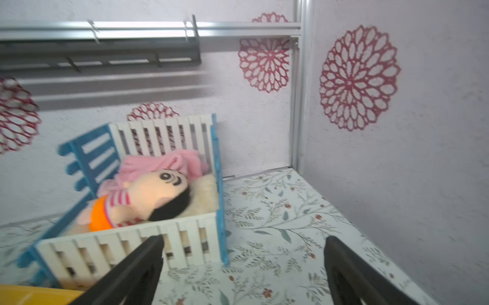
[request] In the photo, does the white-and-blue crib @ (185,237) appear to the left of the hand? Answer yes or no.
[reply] yes
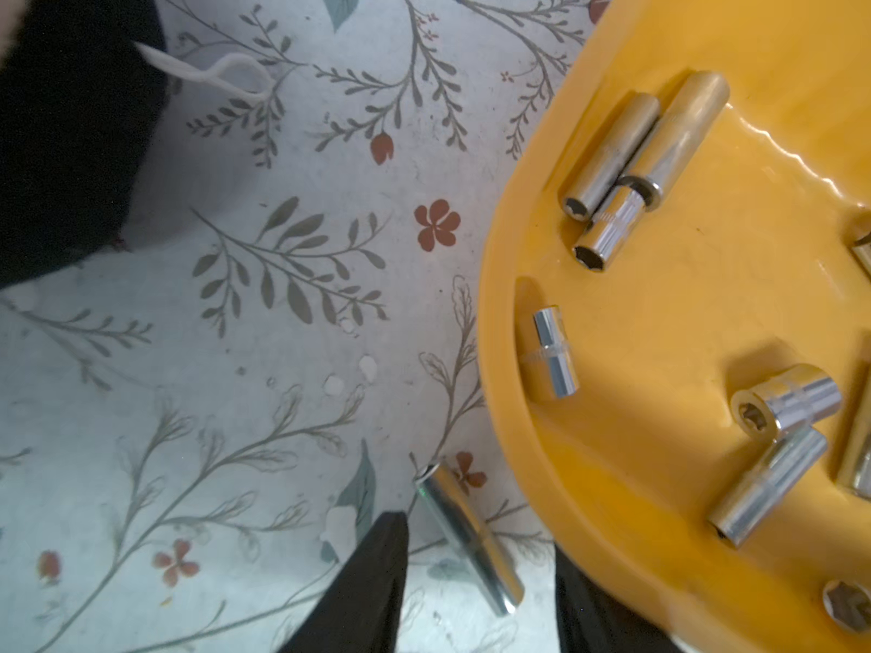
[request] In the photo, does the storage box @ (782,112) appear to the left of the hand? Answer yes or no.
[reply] no
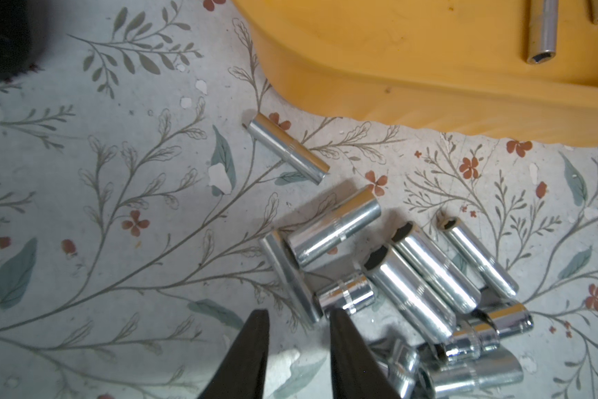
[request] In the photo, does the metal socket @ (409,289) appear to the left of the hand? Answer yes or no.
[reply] no
